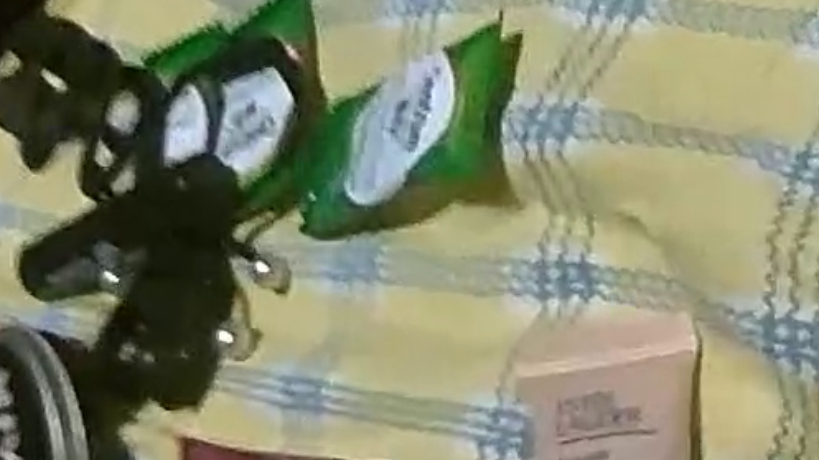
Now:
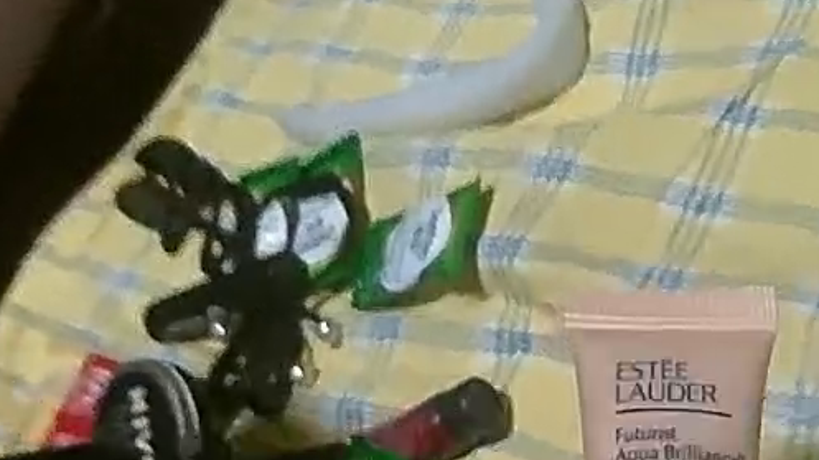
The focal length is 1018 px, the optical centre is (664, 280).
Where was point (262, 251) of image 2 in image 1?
[173, 157]
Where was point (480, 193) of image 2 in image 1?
[499, 44]
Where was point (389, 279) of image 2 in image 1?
[358, 185]
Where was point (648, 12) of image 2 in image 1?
out of view
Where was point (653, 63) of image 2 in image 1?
out of view
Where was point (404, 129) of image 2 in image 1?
out of view
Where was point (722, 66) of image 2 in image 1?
out of view
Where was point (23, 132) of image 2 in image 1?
out of view
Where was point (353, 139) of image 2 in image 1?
out of view
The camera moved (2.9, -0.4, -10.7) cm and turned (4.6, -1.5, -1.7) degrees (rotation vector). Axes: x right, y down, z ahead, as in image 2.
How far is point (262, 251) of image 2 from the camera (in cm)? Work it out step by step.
In image 1: (173, 157)
Lens distortion: too large to triangulate
Estimated depth ≈ 32.6 cm
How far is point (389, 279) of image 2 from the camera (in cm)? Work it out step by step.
In image 1: (358, 185)
Lens distortion: too large to triangulate
Estimated depth ≈ 29.3 cm
